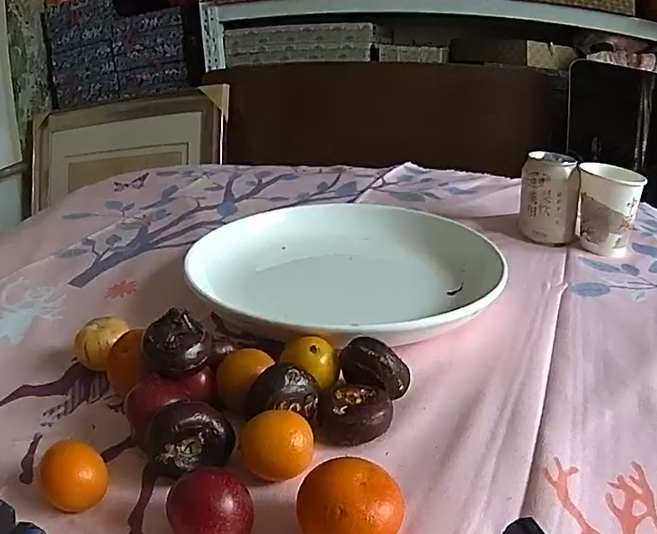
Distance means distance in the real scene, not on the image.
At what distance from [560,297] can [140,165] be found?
50.66 inches

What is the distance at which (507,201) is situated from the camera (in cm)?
67.8

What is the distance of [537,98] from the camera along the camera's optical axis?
1223mm

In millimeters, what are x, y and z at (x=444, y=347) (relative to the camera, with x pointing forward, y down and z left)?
(375, 54, -80)

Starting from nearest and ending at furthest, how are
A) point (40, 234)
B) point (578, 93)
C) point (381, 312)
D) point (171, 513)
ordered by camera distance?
point (171, 513) < point (381, 312) < point (40, 234) < point (578, 93)

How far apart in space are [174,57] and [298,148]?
1.602 ft

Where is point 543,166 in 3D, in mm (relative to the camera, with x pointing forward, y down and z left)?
(536, -109, -219)

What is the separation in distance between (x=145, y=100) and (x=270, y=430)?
1405 millimetres

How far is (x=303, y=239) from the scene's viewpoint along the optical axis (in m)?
0.539

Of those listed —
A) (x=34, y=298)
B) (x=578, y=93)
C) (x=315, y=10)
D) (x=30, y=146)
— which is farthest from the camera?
(x=30, y=146)

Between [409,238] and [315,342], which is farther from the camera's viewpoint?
[409,238]

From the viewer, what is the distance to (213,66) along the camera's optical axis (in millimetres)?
1435

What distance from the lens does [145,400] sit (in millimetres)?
270

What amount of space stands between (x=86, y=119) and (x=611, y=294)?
1.493 m

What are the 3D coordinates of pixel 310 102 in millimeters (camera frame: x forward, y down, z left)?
(1383, -426, 40)

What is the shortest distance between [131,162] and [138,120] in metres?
0.120

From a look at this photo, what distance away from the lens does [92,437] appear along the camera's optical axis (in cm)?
29.1

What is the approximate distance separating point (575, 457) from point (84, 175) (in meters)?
1.554

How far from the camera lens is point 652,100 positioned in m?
1.071

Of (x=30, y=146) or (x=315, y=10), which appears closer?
(x=315, y=10)

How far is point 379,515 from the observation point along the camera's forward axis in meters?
0.204

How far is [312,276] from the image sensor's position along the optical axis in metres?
0.473

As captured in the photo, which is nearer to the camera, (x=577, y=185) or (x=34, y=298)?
(x=34, y=298)
